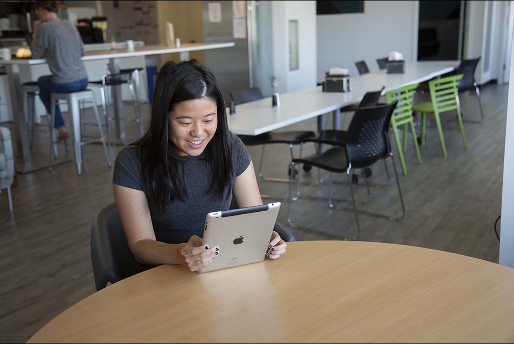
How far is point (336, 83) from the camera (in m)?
5.20
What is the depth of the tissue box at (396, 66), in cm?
652.9
